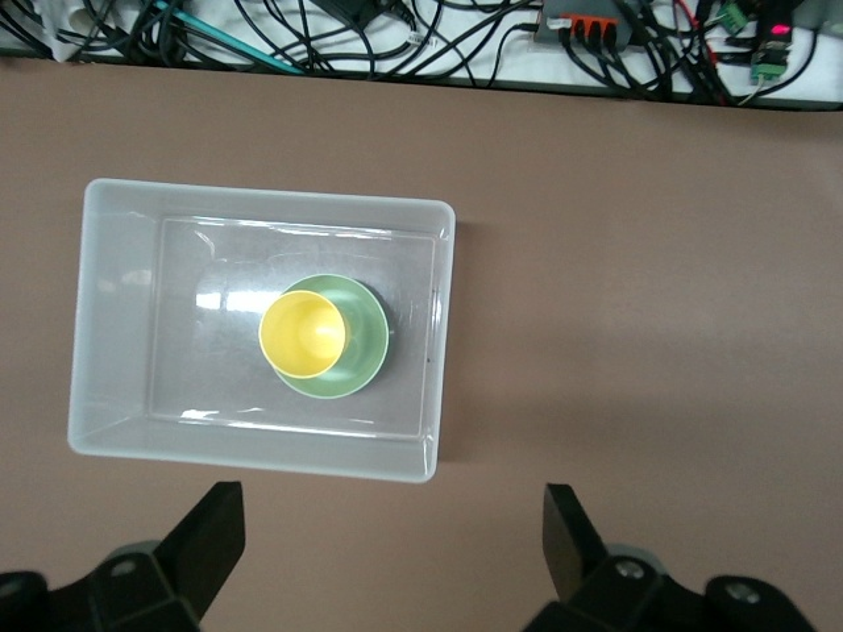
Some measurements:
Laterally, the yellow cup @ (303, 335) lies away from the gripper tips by 0.105 metres to the left.
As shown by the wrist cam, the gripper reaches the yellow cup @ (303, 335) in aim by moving up.
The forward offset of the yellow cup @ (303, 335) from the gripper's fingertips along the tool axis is 0.317 metres.
